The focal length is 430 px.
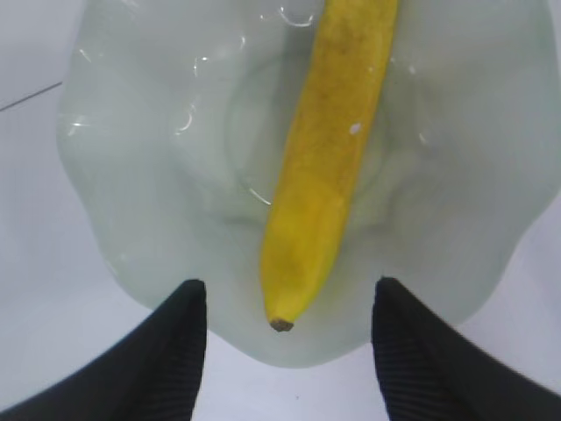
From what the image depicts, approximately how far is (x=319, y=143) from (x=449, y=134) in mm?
79

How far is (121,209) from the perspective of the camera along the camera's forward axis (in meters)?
0.205

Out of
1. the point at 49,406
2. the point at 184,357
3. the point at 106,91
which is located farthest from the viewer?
the point at 106,91

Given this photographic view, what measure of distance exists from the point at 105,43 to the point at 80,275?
0.405 ft

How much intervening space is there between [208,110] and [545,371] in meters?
0.219

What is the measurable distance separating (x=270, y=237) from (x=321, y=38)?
0.094 metres

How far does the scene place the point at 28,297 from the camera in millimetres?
238

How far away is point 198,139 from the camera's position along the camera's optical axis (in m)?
0.233

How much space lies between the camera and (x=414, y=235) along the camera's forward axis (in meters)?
0.224

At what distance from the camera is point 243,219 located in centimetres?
22.6

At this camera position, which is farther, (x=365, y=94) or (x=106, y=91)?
(x=106, y=91)

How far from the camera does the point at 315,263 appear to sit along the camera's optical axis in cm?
17.2

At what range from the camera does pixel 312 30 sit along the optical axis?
0.233 meters

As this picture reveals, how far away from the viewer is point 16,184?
244 mm

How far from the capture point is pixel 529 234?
222 millimetres

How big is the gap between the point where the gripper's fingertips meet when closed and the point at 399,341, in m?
0.034

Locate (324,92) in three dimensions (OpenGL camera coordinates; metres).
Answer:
(0.020, 0.046, -0.192)

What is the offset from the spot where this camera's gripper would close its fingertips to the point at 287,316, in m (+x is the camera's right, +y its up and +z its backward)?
(0.001, -0.015, -0.049)

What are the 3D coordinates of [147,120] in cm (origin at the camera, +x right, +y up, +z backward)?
(-7.0, 3.9, -22.7)

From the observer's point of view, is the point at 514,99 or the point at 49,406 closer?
the point at 49,406

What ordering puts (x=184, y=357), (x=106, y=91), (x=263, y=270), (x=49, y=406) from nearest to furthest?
1. (x=49, y=406)
2. (x=184, y=357)
3. (x=263, y=270)
4. (x=106, y=91)

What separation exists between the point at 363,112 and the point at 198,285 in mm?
116

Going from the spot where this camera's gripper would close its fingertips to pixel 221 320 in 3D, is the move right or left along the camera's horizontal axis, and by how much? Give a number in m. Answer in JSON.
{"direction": "left", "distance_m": 0.031}

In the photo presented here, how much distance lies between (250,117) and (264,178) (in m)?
0.034

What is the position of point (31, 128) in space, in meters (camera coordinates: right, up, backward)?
(-0.141, 0.038, -0.246)

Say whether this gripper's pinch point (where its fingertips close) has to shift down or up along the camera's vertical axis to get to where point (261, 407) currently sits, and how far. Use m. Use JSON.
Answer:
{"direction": "down", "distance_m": 0.078}
